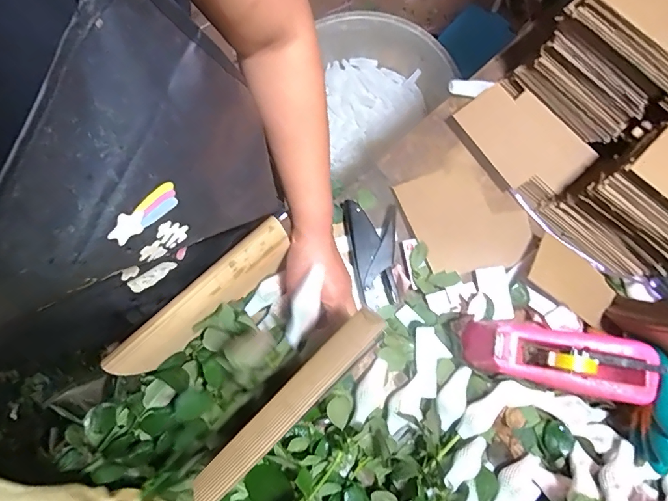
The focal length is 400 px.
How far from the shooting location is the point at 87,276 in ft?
0.802

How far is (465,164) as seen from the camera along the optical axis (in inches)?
23.87

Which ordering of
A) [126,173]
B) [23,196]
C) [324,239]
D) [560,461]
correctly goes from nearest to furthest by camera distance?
[23,196], [126,173], [324,239], [560,461]

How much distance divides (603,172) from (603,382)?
0.241m

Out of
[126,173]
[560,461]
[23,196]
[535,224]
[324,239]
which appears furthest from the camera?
[535,224]

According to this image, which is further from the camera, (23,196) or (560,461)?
(560,461)

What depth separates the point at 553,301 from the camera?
0.543 m

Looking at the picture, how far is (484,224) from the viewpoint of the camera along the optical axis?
1.893 ft

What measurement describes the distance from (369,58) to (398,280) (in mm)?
980

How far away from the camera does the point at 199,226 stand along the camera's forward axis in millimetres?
314

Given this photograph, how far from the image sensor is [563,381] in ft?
1.572

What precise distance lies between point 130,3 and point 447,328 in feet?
1.557

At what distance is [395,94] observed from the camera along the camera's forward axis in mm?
1261

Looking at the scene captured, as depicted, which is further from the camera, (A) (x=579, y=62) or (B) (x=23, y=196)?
(A) (x=579, y=62)

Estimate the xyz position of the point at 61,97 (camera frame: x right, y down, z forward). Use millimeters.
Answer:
(-125, -70, 182)

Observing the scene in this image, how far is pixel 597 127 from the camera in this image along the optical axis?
1.780ft

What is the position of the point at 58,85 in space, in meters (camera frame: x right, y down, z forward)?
(-0.123, -0.073, 0.177)

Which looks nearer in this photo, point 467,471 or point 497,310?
point 467,471

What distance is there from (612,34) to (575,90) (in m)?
0.086

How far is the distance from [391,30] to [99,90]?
1.199 meters

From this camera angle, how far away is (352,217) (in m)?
0.564

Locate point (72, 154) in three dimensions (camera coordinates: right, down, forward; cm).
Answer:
(-13.0, -4.8, 19.8)

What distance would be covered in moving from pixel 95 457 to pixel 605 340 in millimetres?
613
